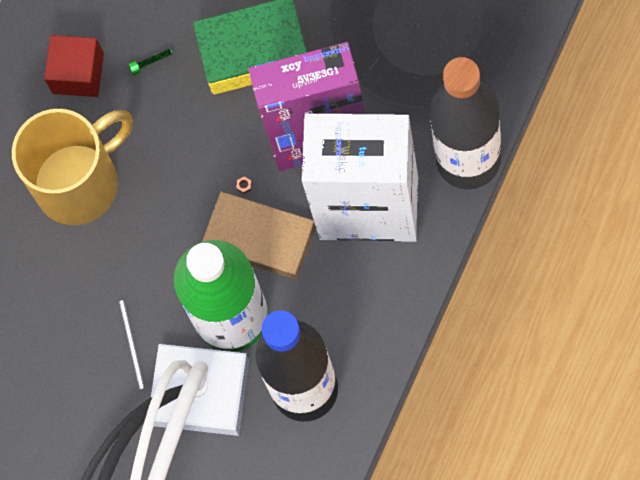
estimated depth of the bolt at (145, 62) - 2.34 m
measured depth of the spot at (634, 214) - 3.07 m
sensor-to-bottle at (296, 367) distance - 2.09 m
depth at the box at (303, 95) - 2.14 m
depth to the mug at (69, 163) - 2.33 m
distance from camera to the spot at (240, 197) - 2.31 m
the spot at (118, 110) depth (from camera) - 2.25 m
